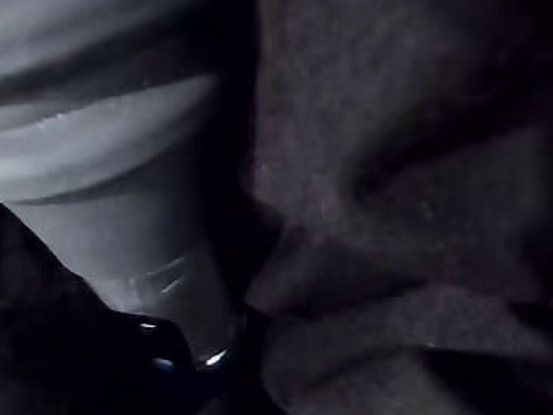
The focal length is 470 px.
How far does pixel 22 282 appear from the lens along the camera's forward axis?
64 mm

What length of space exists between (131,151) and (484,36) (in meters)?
0.043

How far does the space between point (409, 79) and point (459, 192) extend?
1.7cm

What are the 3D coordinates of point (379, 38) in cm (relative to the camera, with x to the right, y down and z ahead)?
(1.4, -2.3, 6.7)

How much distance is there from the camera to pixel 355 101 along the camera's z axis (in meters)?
0.071

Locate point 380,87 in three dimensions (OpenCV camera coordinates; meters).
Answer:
(0.015, -0.017, 0.070)

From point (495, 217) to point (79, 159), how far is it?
52 mm

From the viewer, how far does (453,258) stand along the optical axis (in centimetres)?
6.7

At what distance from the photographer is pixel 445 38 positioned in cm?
6.4

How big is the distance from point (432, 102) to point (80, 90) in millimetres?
46

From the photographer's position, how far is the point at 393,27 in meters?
0.066

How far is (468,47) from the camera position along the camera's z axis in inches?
2.43

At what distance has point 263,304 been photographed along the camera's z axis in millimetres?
76

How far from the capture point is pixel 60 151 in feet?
0.166

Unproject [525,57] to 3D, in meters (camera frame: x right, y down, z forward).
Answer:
(0.028, -0.017, 0.058)

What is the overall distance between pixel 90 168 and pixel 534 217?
0.178 feet

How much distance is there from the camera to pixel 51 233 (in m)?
0.057
